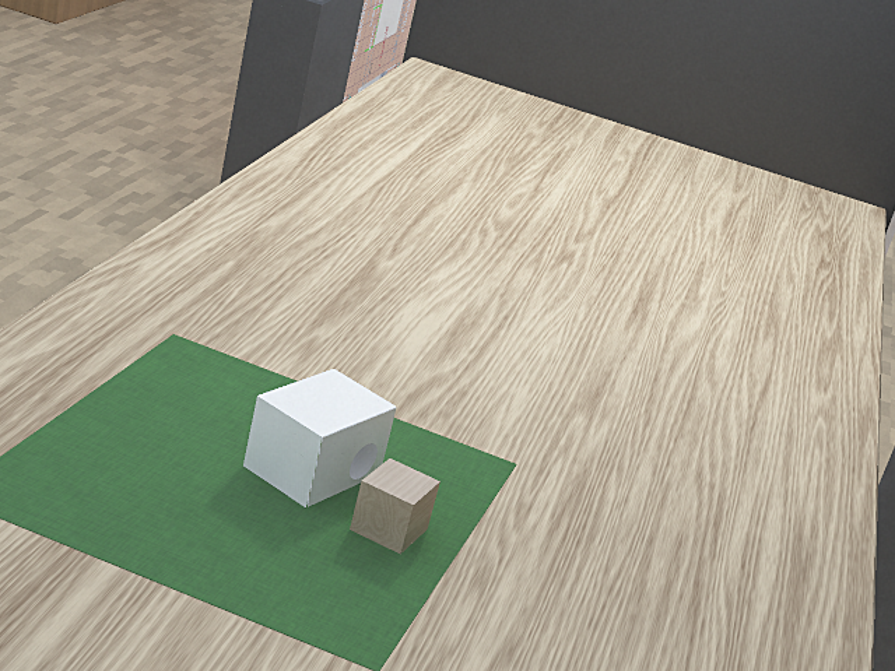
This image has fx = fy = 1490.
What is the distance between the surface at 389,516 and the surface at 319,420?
about 77 mm
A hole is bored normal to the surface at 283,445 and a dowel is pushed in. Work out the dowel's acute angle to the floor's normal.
about 90 degrees
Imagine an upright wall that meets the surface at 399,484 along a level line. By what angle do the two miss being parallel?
about 90 degrees
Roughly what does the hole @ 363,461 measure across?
about 27 mm
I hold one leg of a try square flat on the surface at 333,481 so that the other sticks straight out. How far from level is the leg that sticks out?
about 0 degrees
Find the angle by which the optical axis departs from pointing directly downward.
about 65 degrees
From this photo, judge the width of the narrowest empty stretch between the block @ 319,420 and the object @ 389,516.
about 24 mm
